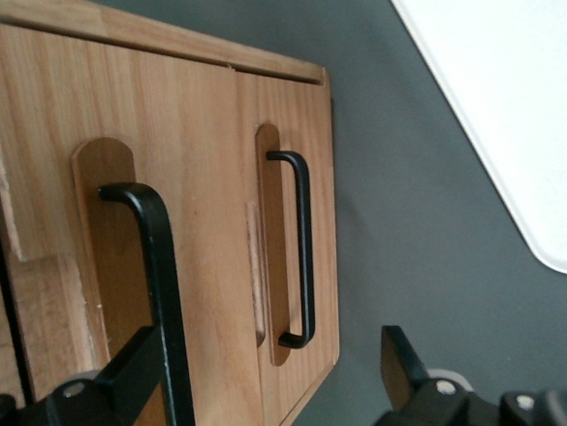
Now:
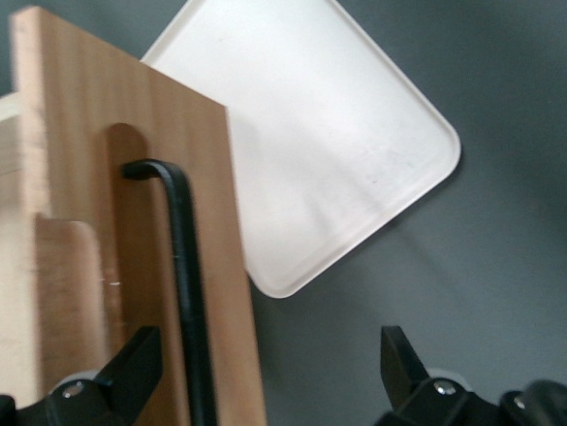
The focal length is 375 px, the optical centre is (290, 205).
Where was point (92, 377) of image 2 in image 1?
on the gripper
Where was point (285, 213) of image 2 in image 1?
out of view
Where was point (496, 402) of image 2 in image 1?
on the gripper
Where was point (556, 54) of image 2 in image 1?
out of view
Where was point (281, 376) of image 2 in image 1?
[532, 357]
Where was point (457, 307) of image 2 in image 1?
out of view
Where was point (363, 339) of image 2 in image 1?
out of view
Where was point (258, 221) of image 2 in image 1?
[550, 166]
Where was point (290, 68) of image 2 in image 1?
out of view
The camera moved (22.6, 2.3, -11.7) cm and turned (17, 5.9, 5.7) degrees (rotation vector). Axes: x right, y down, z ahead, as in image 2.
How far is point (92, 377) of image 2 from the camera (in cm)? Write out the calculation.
In image 1: it moves with the camera, so can't triangulate
Estimated depth: about 10.8 cm
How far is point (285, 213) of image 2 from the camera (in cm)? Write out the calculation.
In image 1: out of view, so can't triangulate
Estimated depth: about 43.5 cm
